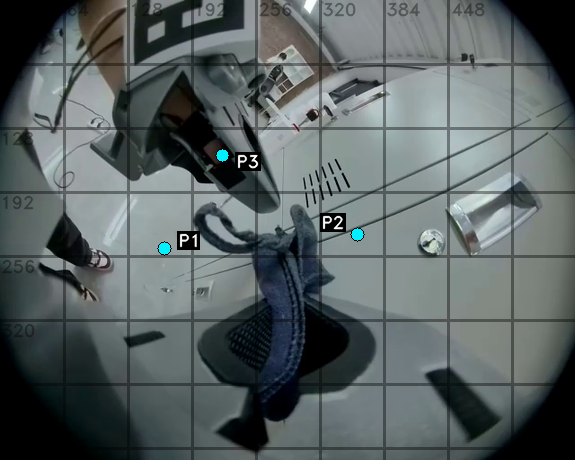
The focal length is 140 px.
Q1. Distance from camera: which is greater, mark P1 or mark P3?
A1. Mark P1

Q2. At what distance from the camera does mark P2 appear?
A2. 11.2 cm

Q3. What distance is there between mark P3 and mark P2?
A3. 12.0 cm

